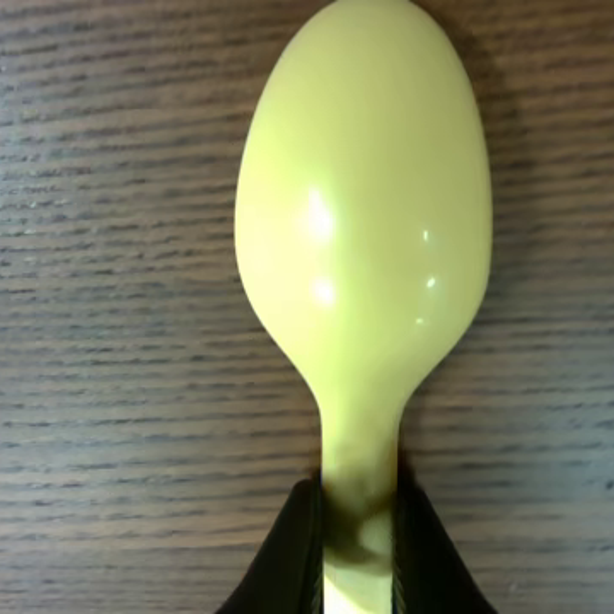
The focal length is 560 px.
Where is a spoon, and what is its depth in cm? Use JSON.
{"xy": [365, 193], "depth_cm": 7.0}
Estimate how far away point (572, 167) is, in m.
0.08
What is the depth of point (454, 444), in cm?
9.3
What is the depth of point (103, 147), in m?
0.08
